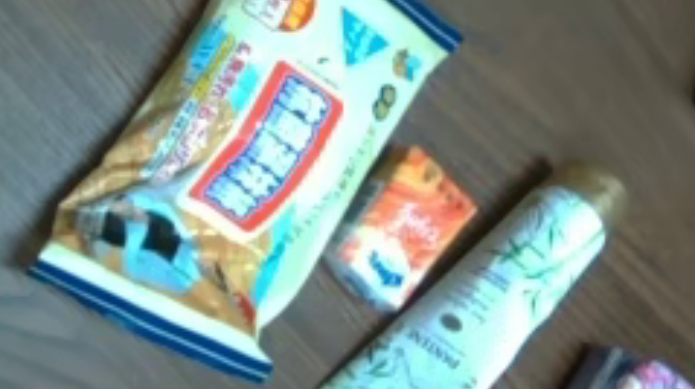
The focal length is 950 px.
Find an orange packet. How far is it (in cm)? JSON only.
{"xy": [411, 216], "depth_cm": 49.7}
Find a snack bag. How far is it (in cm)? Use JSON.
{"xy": [199, 222], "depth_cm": 46.3}
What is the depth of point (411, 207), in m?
0.497
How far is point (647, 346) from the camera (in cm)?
59.7
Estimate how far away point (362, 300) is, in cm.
51.9
